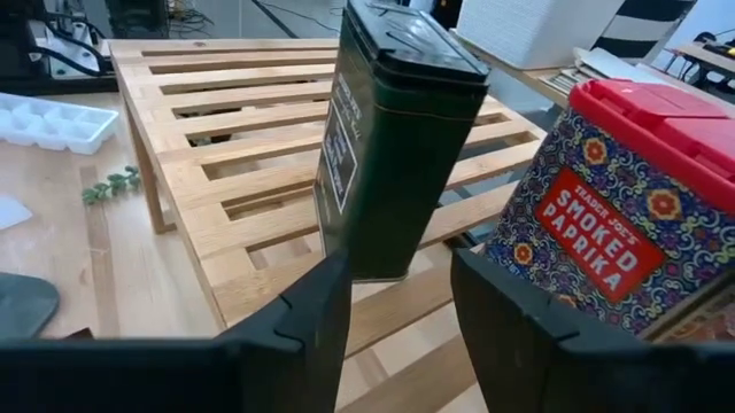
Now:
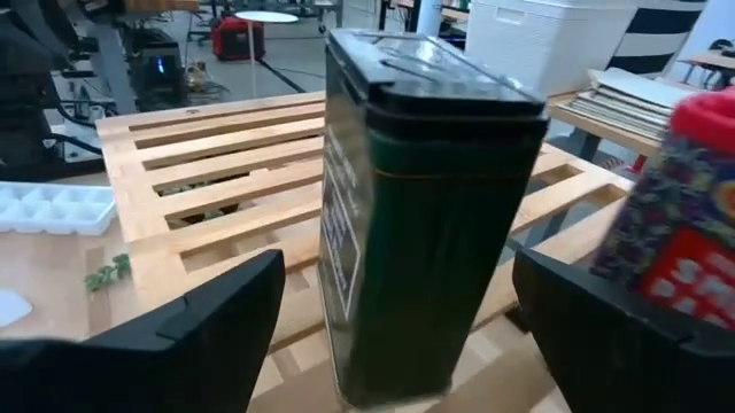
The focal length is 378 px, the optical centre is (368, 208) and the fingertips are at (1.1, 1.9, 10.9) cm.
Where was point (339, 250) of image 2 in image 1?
[338, 167]
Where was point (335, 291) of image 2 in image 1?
[331, 198]
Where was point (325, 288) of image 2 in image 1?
[320, 200]
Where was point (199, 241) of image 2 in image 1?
[216, 158]
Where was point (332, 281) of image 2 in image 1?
[329, 192]
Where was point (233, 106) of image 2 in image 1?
[237, 43]
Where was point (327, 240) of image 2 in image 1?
[328, 161]
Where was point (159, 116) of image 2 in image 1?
[168, 44]
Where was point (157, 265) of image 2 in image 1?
[185, 172]
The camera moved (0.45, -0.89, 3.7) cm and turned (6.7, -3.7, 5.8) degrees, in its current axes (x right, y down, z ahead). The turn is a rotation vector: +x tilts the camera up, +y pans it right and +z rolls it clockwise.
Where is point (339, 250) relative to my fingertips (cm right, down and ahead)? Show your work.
Match in image 1: (338, 167)
Lens distortion: small
Without the rotation = (338, 167) rotated by (-6.7, 3.7, -5.8) degrees = (361, 213)
Parallax in y = 213 − 250 = -37 px
Pixels from centre = 213 − 208 = 5 px
Depth = (focal length × move down − pixels from centre × move ahead) ÷ parallax = (378 × (-0.89) − 5 × 3.7) ÷ (-37) = (-336.42 − 18.5) ÷ (-37) = -354.92 ÷ (-37) = 9.6 cm
Right of the camera = (x − centre x) × depth ÷ focal length = (339 − 368) × 9.6 ÷ 378 = -0.7 cm
Down from the camera = (y − centre y) × depth ÷ focal length = (250 − 208) × 9.6 ÷ 378 = 1.1 cm
From the fingertips = (right, down, depth) − fingertips = (-0.7, 1.1, 9.6) − (1.1, 1.9, 10.9) = (-1.8, -0.8, -1.3) cm
Would closing now pinch that exact spot? maybe
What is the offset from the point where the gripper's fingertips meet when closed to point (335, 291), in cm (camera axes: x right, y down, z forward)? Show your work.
Match in image 1: (331, 198)
Lens distortion: small
Without the rotation = (331, 198) rotated by (-6.7, 3.7, -5.8) degrees = (357, 245)
Parallax in y = 245 − 291 = -46 px
Pixels from centre = 245 − 208 = 37 px
Depth = (focal length × move down − pixels from centre × move ahead) ÷ parallax = (378 × (-0.89) − 37 × 3.7) ÷ (-46) = (-336.42 − 136.9) ÷ (-46) = -473.32 ÷ (-46) = 10.3 cm
Right of the camera = (x − centre x) × depth ÷ focal length = (335 − 368) × 10.3 ÷ 378 = -0.9 cm
Down from the camera = (y − centre y) × depth ÷ focal length = (291 − 208) × 10.3 ÷ 378 = 2.3 cm
From the fingertips = (right, down, depth) − fingertips = (-0.9, 2.3, 10.3) − (1.1, 1.9, 10.9) = (-2.0, 0.4, -0.6) cm
Would closing now pinch that exact spot? yes
